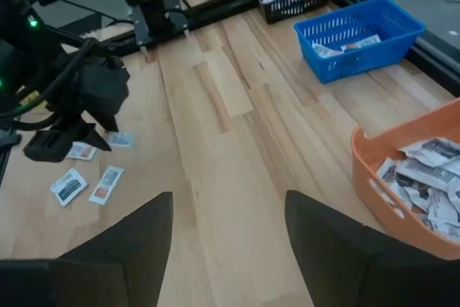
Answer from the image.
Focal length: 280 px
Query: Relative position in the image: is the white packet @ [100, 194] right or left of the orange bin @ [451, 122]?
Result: left
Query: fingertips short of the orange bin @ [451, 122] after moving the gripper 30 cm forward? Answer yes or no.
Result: no
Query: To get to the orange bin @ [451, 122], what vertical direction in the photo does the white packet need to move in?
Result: up
